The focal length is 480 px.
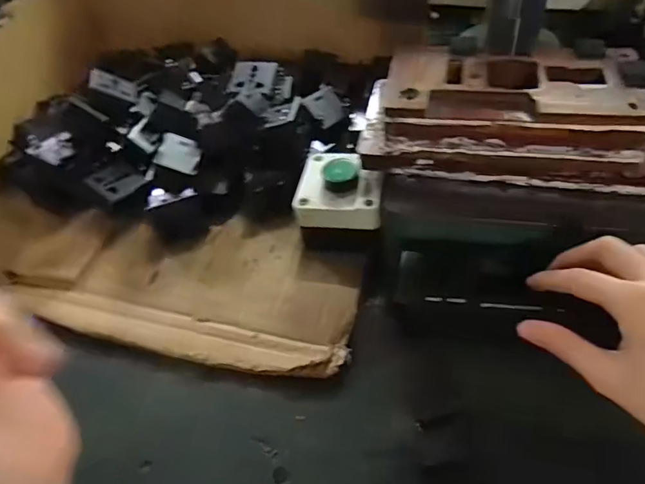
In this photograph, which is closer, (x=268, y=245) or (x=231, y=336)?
(x=231, y=336)

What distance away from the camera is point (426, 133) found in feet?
1.092

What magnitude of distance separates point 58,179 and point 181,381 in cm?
22.7

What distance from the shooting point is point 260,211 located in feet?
1.390

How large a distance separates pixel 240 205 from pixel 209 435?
7.68 inches

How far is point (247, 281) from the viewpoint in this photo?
39.1cm

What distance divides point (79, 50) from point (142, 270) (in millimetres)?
344

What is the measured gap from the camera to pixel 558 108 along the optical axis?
0.310m

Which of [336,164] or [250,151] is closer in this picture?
[336,164]

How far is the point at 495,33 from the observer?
44.8cm

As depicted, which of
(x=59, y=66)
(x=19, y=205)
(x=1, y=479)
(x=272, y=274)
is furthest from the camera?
(x=59, y=66)

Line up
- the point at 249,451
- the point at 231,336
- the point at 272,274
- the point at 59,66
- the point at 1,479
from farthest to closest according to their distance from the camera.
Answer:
the point at 59,66
the point at 272,274
the point at 231,336
the point at 249,451
the point at 1,479

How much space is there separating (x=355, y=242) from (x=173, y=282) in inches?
5.97

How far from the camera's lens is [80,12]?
1.846ft

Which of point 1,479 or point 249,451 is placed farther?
point 249,451

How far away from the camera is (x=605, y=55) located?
34.2 cm

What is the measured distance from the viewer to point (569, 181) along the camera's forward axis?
0.326 m

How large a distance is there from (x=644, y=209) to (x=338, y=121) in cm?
25.6

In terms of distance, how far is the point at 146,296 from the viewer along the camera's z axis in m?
0.386

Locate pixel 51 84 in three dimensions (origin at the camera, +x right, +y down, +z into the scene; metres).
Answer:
(-0.308, -0.179, 0.559)

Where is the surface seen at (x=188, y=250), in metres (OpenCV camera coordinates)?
(-0.115, 0.007, 0.416)

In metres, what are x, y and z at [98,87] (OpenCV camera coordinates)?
(-0.204, -0.141, 0.446)

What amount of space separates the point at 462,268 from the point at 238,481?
0.651 feet
